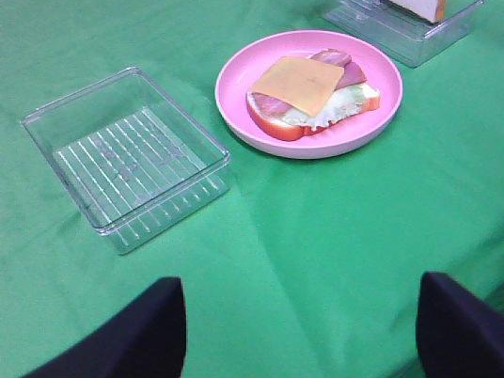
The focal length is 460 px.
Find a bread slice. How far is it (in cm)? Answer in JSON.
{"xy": [358, 98], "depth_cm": 51.4}
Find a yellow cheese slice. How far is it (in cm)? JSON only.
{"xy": [304, 83], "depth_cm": 52.1}
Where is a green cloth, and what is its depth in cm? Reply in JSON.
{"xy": [302, 266], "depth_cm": 40.7}
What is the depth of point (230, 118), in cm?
51.2
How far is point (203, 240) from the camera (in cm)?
42.7
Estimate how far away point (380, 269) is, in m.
0.40
